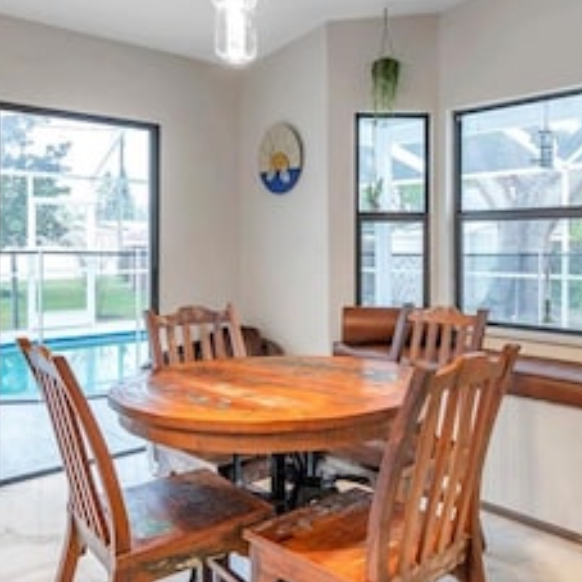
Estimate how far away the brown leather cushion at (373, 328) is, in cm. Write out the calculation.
Edge pixels: (340, 325), (397, 325)
Real span ≈ 32.2 cm
Apparent span = 397 - 340 = 57 px
Focal length ≈ 660 px
Distance from the camera = focal length · real span / apparent span = 660 · 32.2 / 57 = 372.8 cm
